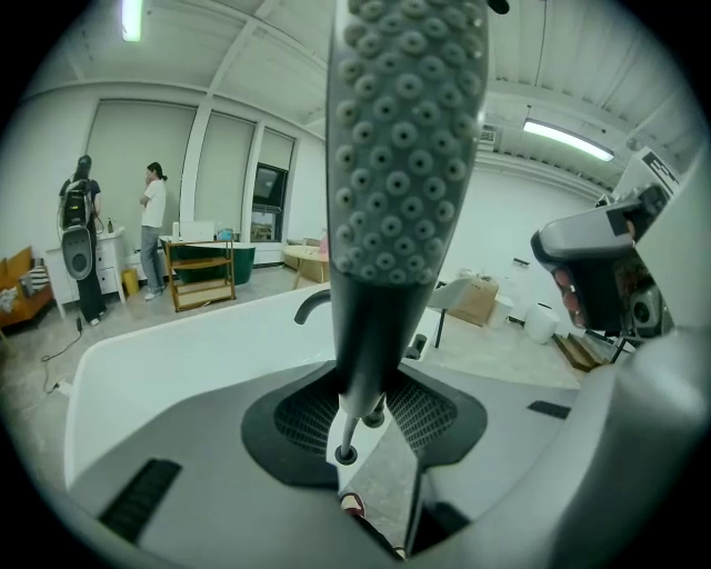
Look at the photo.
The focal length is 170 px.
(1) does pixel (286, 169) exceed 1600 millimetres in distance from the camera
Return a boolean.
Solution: True
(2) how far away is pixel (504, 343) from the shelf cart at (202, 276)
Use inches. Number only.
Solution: 147.3
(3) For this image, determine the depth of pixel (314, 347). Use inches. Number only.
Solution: 40.5
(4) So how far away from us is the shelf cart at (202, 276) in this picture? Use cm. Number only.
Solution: 155.2
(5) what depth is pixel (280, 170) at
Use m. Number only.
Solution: 2.594
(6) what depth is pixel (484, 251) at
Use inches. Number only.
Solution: 95.8
